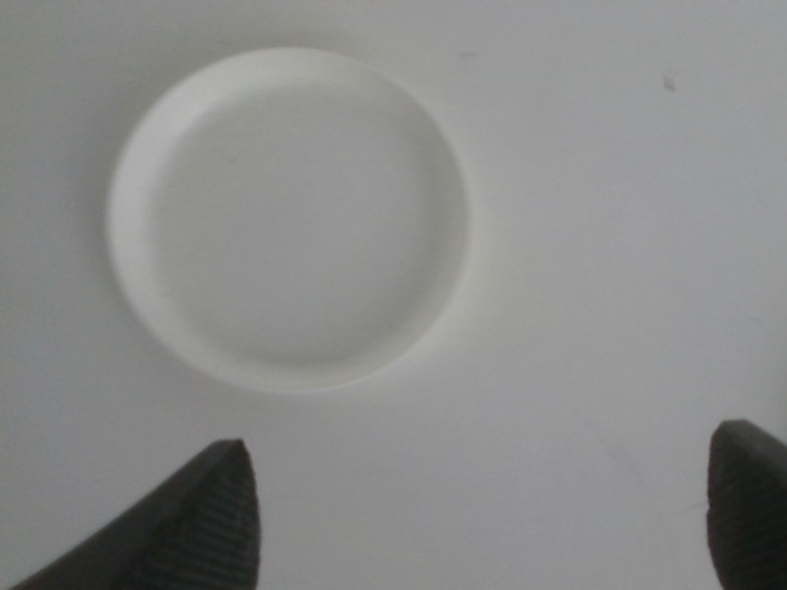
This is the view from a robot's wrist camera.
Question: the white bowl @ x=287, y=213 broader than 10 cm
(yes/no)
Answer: yes

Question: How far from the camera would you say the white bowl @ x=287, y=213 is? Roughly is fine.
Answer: I'd estimate 15 in.

